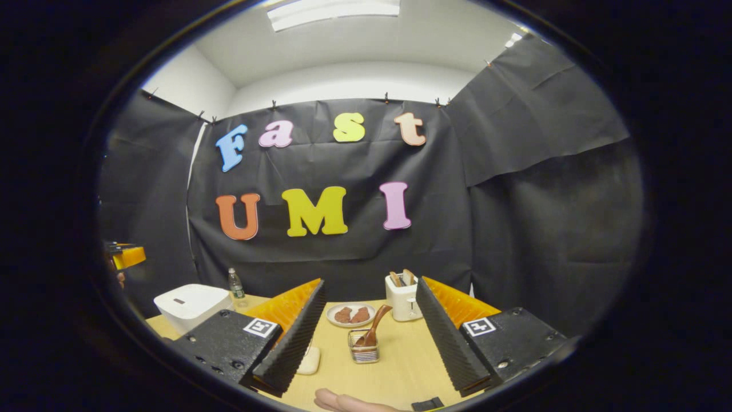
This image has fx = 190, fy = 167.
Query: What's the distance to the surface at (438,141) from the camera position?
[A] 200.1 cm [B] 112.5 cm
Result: [B] 112.5 cm
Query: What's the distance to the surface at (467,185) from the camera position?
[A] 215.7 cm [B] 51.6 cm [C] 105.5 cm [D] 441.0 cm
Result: [C] 105.5 cm
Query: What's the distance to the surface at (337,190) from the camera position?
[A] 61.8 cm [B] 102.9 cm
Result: [B] 102.9 cm
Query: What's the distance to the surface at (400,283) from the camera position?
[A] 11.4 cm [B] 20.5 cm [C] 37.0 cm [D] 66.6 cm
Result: [D] 66.6 cm
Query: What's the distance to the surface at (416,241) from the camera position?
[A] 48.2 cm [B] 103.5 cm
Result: [B] 103.5 cm
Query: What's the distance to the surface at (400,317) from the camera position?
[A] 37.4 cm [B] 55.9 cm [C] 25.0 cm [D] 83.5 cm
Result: [B] 55.9 cm
